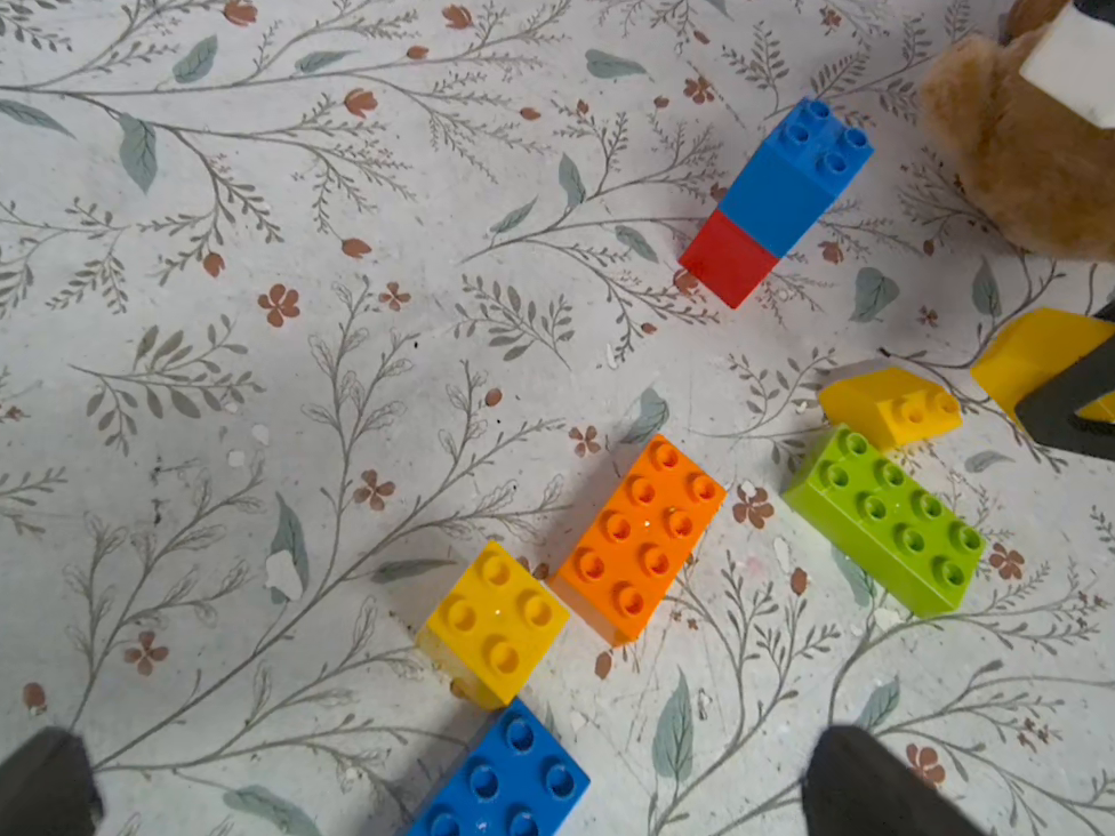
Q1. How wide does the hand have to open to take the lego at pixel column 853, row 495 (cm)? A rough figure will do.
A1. Around 3 cm across.

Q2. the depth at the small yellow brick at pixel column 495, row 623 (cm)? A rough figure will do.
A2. 22 cm.

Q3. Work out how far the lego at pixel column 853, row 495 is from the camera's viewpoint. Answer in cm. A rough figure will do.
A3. Looks like 27 cm.

